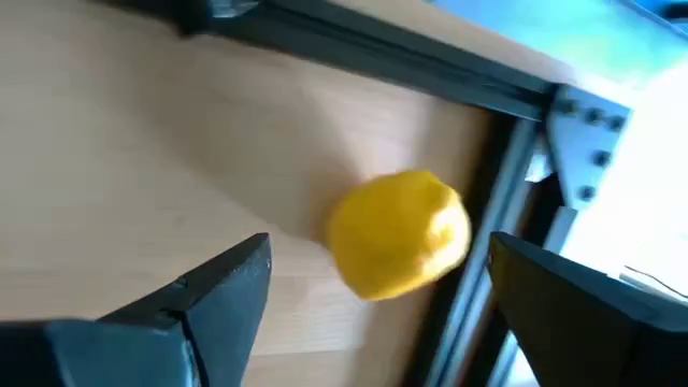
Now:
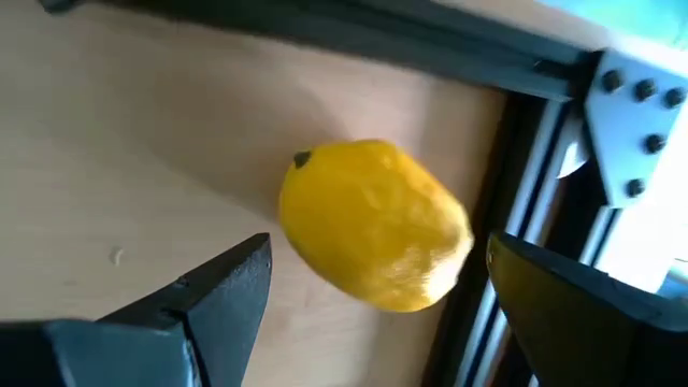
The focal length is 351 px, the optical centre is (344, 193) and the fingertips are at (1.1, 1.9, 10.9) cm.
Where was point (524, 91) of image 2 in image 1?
[501, 111]
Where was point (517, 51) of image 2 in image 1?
[497, 80]
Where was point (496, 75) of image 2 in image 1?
[481, 98]
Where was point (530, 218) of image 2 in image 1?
[506, 214]
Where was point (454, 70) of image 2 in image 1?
[451, 93]
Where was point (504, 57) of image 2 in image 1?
[488, 84]
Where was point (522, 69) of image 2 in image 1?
[501, 94]
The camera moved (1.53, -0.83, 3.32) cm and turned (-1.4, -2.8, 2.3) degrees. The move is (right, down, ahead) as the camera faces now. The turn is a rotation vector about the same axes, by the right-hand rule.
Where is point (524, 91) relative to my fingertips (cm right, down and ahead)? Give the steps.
Same point in image 1: (501, 111)
Lens distortion: small
Corrected for the turn = (501, 111) rotated by (1.4, 2.8, -2.3) degrees = (519, 93)
Parallax in x = 519 - 524 = -5 px, too small to triangulate
Depth by eye ≈ 12.7 cm
Right of the camera = (x - centre x) * depth / focal length = (524 - 344) * 12.7 / 351 = 6.5 cm
Down from the camera = (y - centre y) * depth / focal length = (91 - 193) * 12.7 / 351 = -3.7 cm
Offset = (right, down, depth) - fingertips = (6.5, -3.7, 12.7) - (1.1, 1.9, 10.9) = (5.4, -5.6, 1.8) cm
If I closed now, would that point be between the fingertips? no
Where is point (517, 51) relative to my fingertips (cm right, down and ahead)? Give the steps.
Same point in image 1: (497, 80)
Lens distortion: small, but the parallax is too slight for a reliable depth
Depth by eye ≈ 12.1 cm
Right of the camera ≈ 6.1 cm
Down from the camera ≈ -5.0 cm
Offset = (right, down, depth) - fingertips = (6.1, -5.0, 12.1) - (1.1, 1.9, 10.9) = (5.0, -6.9, 1.2) cm
If I closed now, would that point be between the fingertips? no
